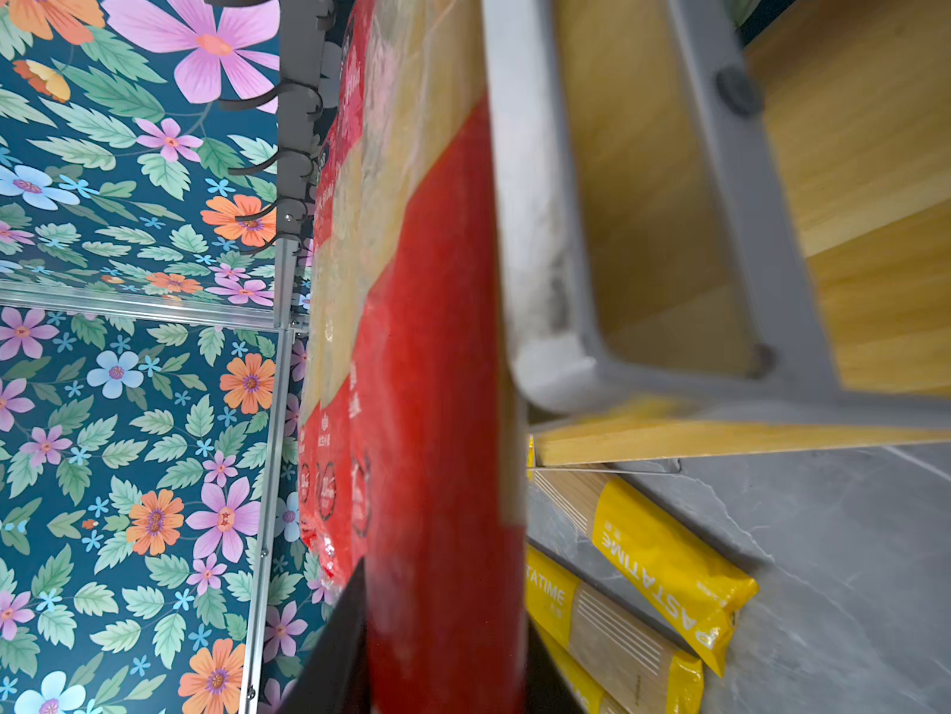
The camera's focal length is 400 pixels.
The side of the gripper that the yellow PASTATIME pack located at (695, 588) is on is the right.
The along-axis distance from the fingertips to the yellow PASTATIME pack located at (695, 588) works out to 6.2 inches.
The up/down move of the end effector in its own frame that lines it up with the yellow PASTATIME pack located at (695, 588) is 9.7 inches down.
